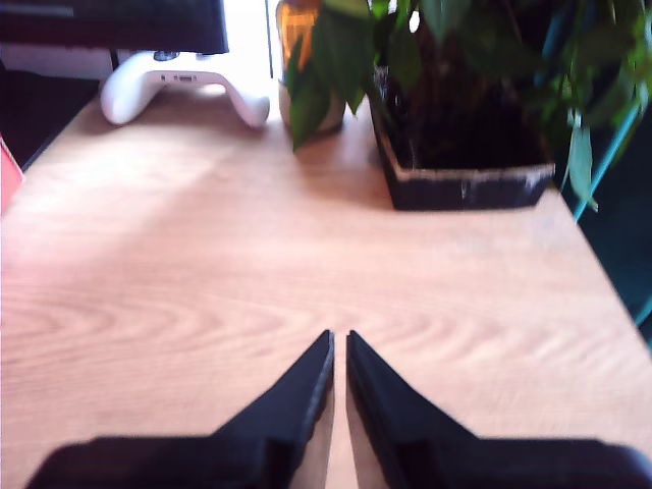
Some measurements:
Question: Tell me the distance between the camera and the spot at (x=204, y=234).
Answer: 345 millimeters

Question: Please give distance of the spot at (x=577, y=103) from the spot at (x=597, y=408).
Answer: 232 millimeters

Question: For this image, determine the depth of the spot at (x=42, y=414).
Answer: 248 millimeters

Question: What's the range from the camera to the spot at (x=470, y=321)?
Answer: 296 millimeters

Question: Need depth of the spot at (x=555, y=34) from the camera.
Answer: 402 millimeters

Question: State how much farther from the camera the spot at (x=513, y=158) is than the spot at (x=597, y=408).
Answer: 140 millimeters

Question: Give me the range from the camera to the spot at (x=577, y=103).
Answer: 364 millimeters

